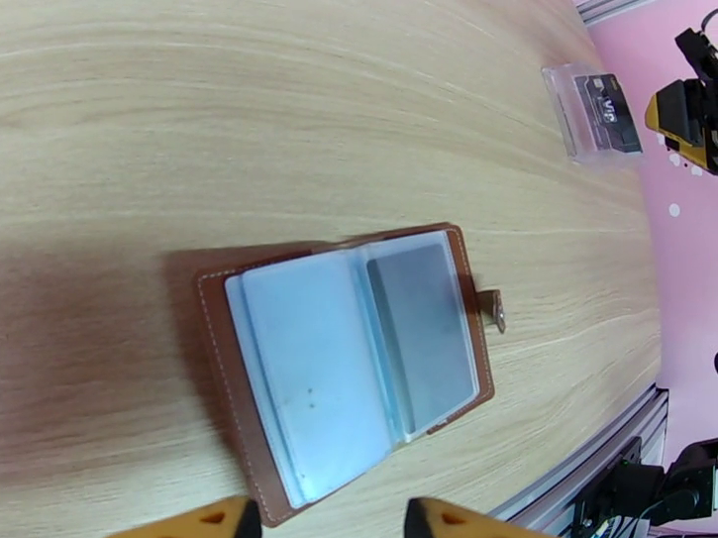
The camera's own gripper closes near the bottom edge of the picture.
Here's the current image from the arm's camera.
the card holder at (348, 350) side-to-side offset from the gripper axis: 0.7 cm to the right
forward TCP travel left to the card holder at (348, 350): 9.2 cm
